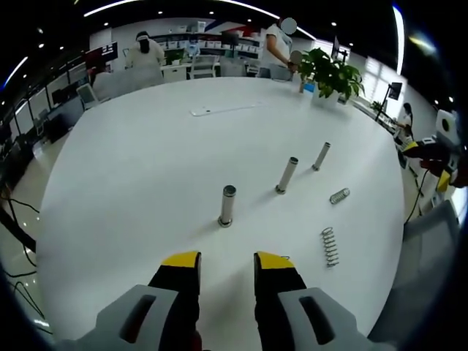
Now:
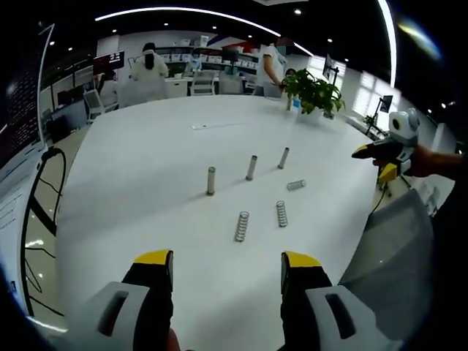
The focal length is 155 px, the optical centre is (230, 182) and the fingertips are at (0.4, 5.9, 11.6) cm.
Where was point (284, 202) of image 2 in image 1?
[333, 228]
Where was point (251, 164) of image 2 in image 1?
[288, 171]
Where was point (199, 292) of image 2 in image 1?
out of view
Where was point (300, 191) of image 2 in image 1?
[345, 206]
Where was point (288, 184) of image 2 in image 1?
[331, 197]
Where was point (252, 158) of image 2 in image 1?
[290, 162]
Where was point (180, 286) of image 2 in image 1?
out of view
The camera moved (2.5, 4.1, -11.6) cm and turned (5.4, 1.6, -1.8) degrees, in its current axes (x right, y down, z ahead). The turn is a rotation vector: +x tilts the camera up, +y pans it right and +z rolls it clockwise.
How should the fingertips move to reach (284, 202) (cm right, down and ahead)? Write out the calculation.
Same point in image 1: (333, 228)
Lens distortion: too large to triangulate
Estimated depth ≈ 29.6 cm
Right of the camera ≈ 10.9 cm
Down from the camera ≈ 4.0 cm
From the fingertips = (right, down, depth) - fingertips = (10.9, 4.0, 29.6) - (0.4, 5.9, 11.6) = (10.5, -1.9, 18.0) cm
Is that point where the fingertips would close? no
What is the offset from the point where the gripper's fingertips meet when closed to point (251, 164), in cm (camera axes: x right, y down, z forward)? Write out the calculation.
Same point in image 1: (288, 171)
Lens distortion: small
Corrected for the turn = (288, 171) rotated by (-5.4, -1.6, 1.8) degrees = (283, 187)
Shift in x = 283 - 251 = 32 px
Pixels from centre = 283 - 230 = 53 px
Depth = (focal length * move right - pixels from centre * move ahead) / shift = (155 * 2.5 - 53 * (-11.6)) / 32 = (387.5 - (-614.8)) / 32 = 1002.3 / 32 = 31.3 cm
Right of the camera ≈ 4.4 cm
Down from the camera ≈ -3.6 cm
From the fingertips = (right, down, depth) - fingertips = (4.4, -3.6, 31.3) - (0.4, 5.9, 11.6) = (4.0, -9.5, 19.7) cm
Is that point where the fingertips would close? no
